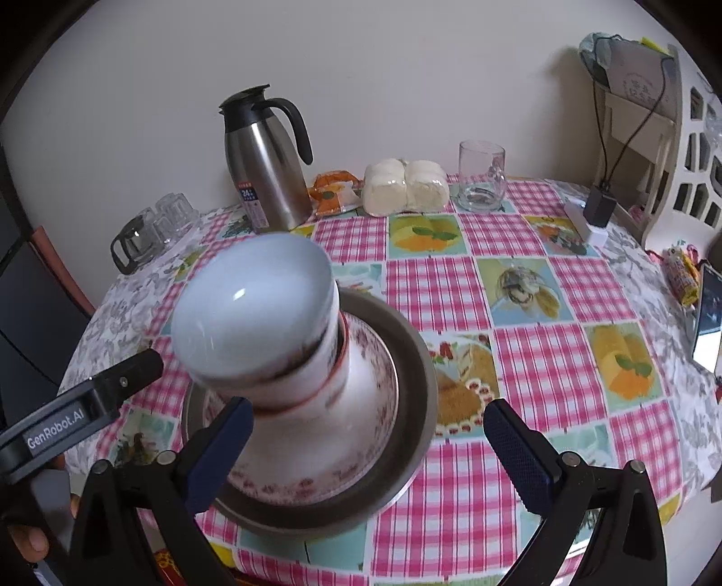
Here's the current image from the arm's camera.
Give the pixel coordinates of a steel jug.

(266, 176)

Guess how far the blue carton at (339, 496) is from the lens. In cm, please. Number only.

No blue carton in this image

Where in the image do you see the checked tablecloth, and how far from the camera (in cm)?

(533, 360), 25.5 centimeters

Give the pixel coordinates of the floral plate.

(361, 451)

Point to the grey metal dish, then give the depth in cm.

(414, 383), 20.2 centimeters

